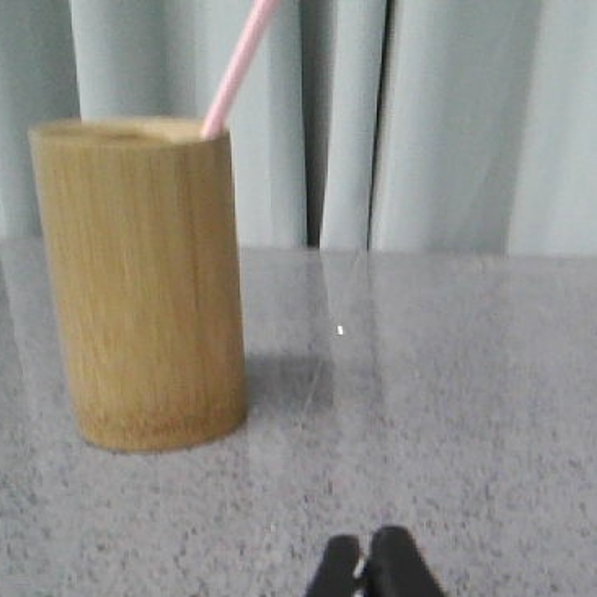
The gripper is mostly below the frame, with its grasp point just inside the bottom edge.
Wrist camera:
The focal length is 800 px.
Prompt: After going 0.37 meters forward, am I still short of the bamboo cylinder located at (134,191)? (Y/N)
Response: N

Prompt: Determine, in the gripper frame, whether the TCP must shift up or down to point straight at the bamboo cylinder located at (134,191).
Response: up

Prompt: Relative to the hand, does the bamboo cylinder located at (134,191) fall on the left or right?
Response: left

